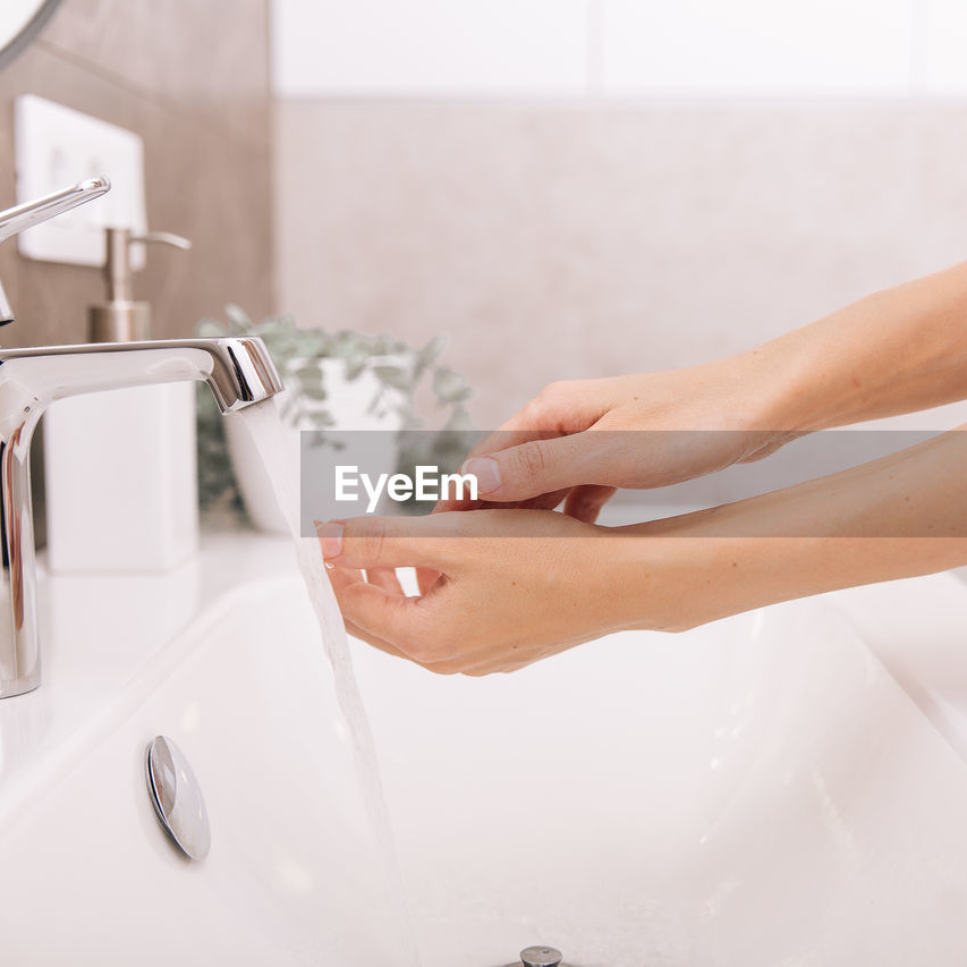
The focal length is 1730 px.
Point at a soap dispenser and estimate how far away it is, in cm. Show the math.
Pixel: (123, 449)
Edges: (117, 568), (128, 231)
Apparent size = sqrt((128 - 117)^2 + (568 - 231)^2) = 337 px
Actual size: about 15.8 cm
Distance = focal length * actual size / apparent size = 1730 * 15.8 / 337 = 81.1 cm
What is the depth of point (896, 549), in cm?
59.7
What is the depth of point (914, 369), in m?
0.705
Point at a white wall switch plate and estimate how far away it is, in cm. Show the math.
Pixel: (73, 161)
Edges: (42, 98), (103, 263)
Apparent size = sqrt((103 - 42)^2 + (263 - 98)^2) = 176 px
Actual size: about 8.8 cm
Distance = focal length * actual size / apparent size = 1730 * 8.8 / 176 = 86.5 cm
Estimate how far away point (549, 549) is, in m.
0.623
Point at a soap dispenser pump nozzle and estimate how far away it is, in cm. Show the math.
Pixel: (123, 290)
Edges: (110, 341), (140, 234)
Apparent size = sqrt((140 - 110)^2 + (341 - 234)^2) = 111 px
Actual size: about 5.4 cm
Distance = focal length * actual size / apparent size = 1730 * 5.4 / 111 = 84.2 cm
